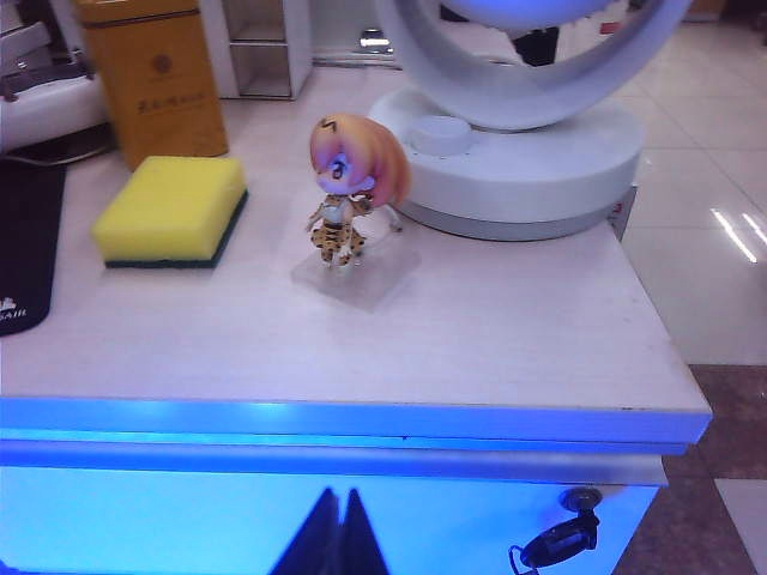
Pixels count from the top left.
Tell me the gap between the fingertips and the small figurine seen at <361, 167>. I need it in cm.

That's about 22 cm.

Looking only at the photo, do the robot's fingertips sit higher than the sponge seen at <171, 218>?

No.

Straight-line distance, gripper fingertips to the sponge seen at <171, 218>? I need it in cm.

Estimated at 28 cm.

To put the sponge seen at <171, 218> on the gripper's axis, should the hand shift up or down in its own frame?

Move the gripper down.

